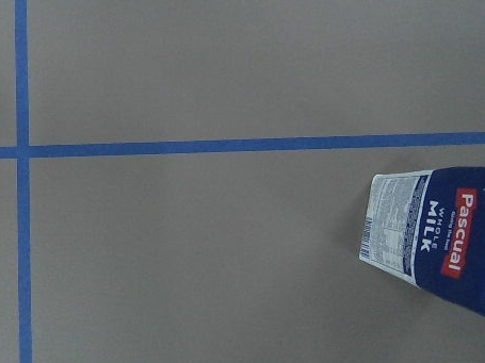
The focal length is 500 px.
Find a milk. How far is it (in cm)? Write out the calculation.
Pixel: (461, 242)
Endpoints: (455, 167), (455, 303)
Size in the image = 303 - 167 = 136 px
Actual size ≈ 7.5 cm
Distance from the camera = focal length × actual size / size in the image = 500 × 7.5 / 136 = 27.6 cm
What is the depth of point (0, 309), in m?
0.403
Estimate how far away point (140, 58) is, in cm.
41.1
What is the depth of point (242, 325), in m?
0.403
